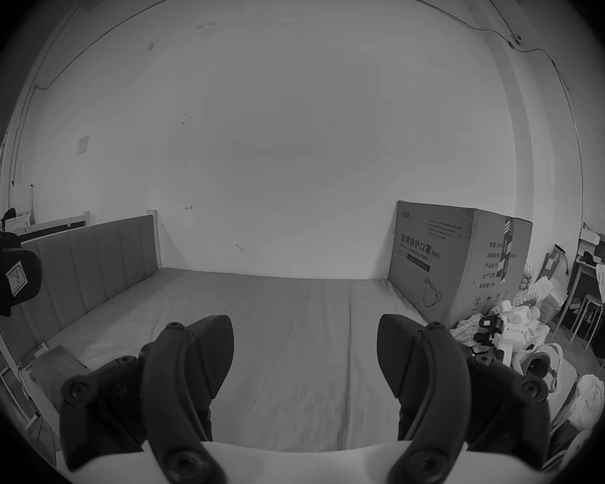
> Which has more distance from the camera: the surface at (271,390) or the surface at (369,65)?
surface at (369,65)
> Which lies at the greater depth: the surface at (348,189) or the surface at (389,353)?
surface at (348,189)
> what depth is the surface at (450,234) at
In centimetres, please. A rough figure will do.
62
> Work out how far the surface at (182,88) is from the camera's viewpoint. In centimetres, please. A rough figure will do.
87
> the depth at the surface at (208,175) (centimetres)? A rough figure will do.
102
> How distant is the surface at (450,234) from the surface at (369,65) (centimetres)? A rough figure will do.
111
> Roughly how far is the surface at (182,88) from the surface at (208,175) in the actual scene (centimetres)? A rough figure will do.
68
